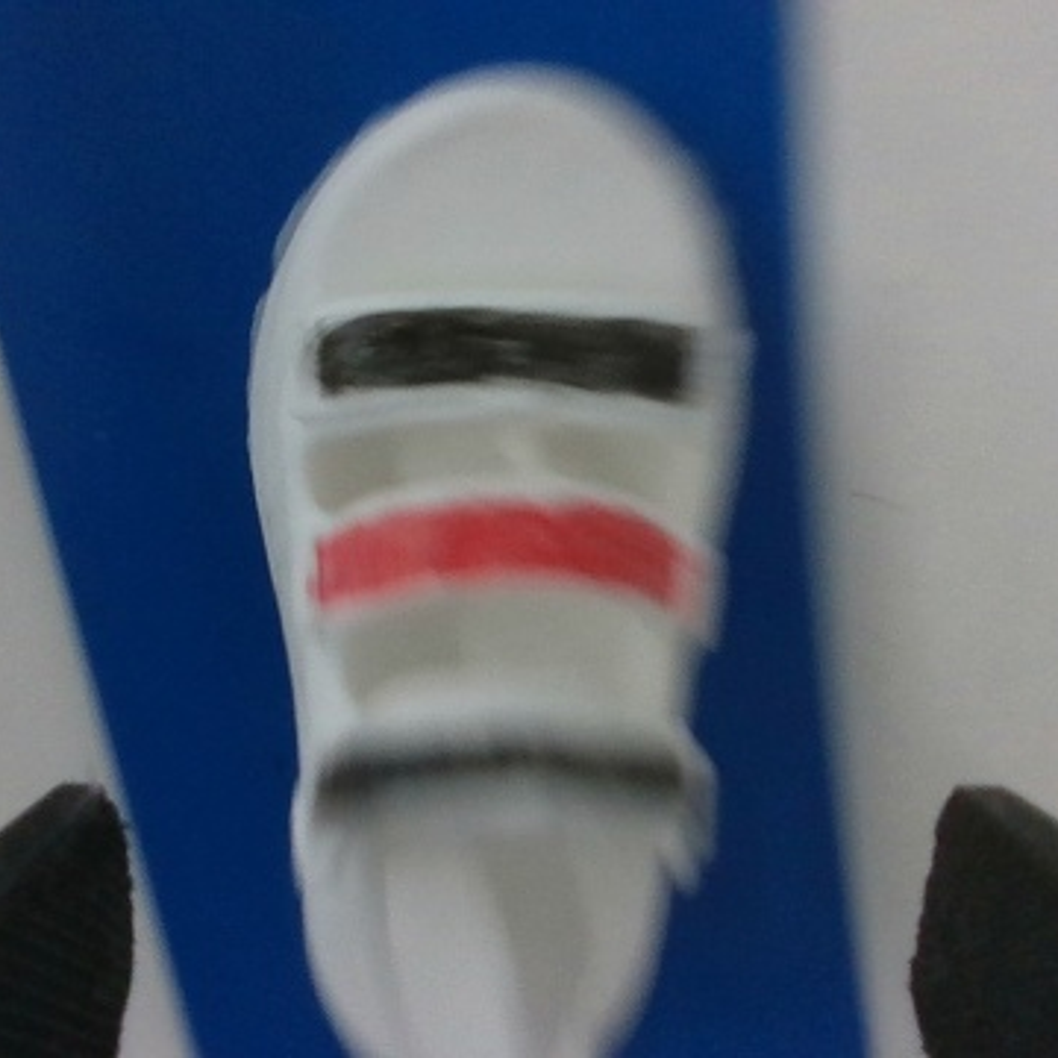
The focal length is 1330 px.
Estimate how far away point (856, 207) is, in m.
0.178
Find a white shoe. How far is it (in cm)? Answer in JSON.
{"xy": [504, 342], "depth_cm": 16.3}
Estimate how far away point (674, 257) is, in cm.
17.3
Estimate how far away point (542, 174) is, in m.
0.171
